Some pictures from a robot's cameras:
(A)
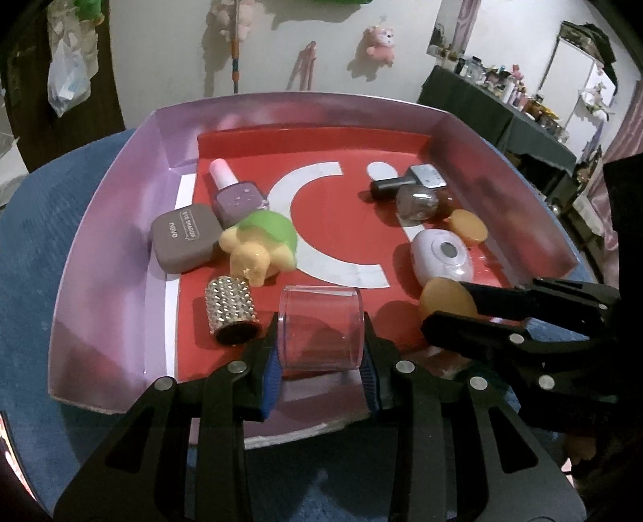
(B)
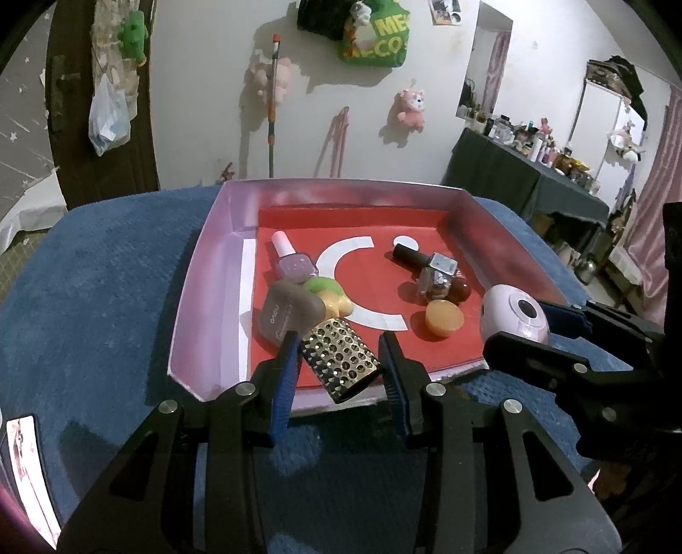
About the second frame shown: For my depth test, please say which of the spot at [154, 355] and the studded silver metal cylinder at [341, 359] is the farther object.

the spot at [154, 355]

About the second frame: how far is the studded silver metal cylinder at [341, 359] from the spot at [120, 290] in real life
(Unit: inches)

10.1 inches

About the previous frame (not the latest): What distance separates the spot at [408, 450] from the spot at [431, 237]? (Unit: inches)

5.8 inches

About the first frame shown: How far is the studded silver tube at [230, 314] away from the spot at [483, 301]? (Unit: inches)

5.6 inches

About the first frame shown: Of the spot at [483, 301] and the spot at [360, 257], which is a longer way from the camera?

the spot at [360, 257]

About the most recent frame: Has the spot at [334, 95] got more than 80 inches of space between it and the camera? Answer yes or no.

no

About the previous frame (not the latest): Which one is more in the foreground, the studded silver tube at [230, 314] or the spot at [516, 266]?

the studded silver tube at [230, 314]

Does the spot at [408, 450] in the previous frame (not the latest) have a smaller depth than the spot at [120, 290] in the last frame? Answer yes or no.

yes

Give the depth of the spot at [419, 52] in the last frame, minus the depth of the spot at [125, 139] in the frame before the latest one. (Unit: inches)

29.9 inches

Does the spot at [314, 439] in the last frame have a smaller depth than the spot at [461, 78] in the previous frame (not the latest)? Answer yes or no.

yes

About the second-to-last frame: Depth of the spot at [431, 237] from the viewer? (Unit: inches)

6.5 inches

